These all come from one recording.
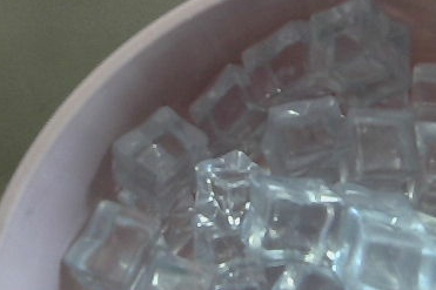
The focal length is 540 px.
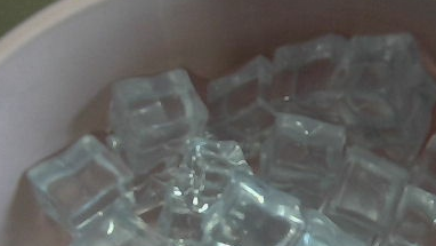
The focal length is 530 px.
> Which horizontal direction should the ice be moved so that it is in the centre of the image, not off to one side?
right
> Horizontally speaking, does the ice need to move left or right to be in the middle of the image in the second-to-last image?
left
